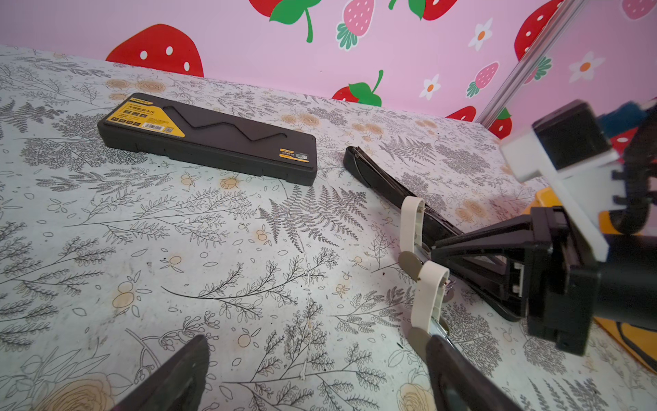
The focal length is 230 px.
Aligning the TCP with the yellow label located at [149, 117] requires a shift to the left.
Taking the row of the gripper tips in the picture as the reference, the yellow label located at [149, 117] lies above it.
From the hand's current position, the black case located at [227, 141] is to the left.
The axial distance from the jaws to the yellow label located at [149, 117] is 23.7 cm.
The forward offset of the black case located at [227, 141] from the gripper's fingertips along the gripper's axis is 23.3 cm.
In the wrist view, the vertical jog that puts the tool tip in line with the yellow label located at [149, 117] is 6.2 cm up.
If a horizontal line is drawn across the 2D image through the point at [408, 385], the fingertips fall above it.
